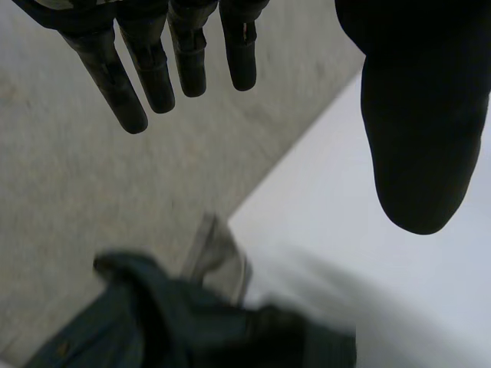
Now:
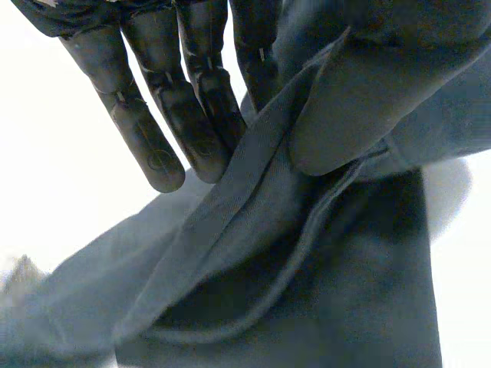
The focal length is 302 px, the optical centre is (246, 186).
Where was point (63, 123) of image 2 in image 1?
[248, 95]
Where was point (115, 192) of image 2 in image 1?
[291, 164]
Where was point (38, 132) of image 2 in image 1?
[228, 103]
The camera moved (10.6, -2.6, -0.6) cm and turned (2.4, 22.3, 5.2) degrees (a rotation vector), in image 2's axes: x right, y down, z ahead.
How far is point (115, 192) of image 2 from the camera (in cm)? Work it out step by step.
Same point in image 1: (291, 164)
Lens distortion: small
Without the rotation = (291, 164) rotated by (-2.4, -22.3, -5.2) degrees = (170, 178)
Shift in x = 170 - 115 = 55 px
Pixels from centre = 170 - 246 = -76 px
Depth = (focal length · move right - pixels from centre · move ahead) / shift = (302 · 10.6 - (-76) · (-0.6)) / 55 = (3201.2 - 45.6) / 55 = 3155.6 / 55 = 57.4 cm
